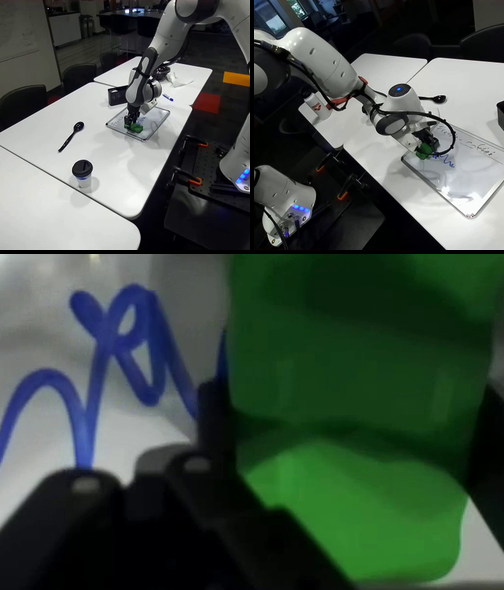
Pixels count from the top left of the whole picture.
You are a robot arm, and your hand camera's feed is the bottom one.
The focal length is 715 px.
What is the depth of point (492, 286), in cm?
13.8
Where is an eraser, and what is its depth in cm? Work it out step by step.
Location: (372, 277)
Edge pixels: (225, 334), (492, 346)
Span in the image = √((492 − 225)² + (346 − 334)²) = 267 px
Actual span ≈ 5.4 cm
Distance = focal length × actual span ÷ span in the image = 715 × 5.4 ÷ 267 = 14.5 cm
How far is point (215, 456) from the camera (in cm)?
12.7
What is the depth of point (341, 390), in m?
0.147
